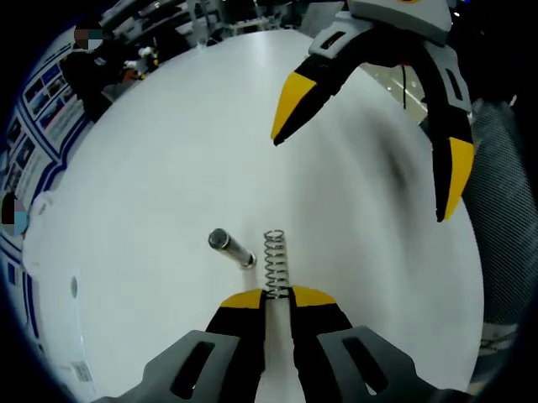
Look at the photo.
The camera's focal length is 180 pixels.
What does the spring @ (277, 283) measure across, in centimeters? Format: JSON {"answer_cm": 1.6}
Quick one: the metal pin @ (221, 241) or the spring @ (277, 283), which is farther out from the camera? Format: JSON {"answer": "spring"}
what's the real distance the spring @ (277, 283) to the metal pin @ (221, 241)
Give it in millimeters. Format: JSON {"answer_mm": 63}
